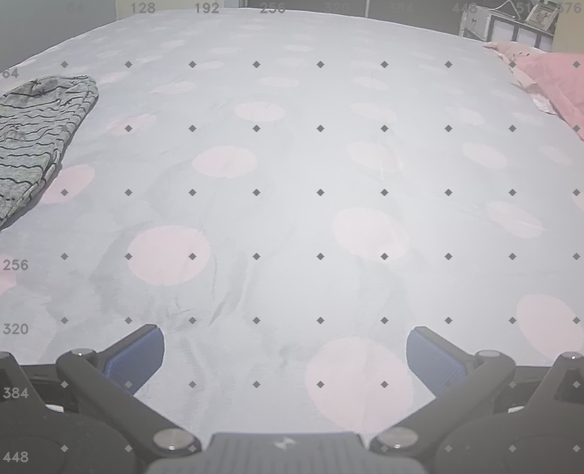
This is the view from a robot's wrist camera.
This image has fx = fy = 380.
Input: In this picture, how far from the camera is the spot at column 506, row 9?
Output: 1413 mm
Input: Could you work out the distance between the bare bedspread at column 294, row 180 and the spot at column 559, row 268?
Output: 296 mm
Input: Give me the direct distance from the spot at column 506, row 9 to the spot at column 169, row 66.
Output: 1665 mm
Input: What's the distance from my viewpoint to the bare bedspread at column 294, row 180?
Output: 401 mm
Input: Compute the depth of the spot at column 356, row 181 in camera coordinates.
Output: 408 mm
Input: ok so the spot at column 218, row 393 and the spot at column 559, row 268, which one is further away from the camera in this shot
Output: The spot at column 559, row 268
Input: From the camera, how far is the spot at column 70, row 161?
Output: 413 mm
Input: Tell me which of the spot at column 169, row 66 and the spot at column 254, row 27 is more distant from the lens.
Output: The spot at column 254, row 27
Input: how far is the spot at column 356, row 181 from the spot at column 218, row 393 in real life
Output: 270 mm
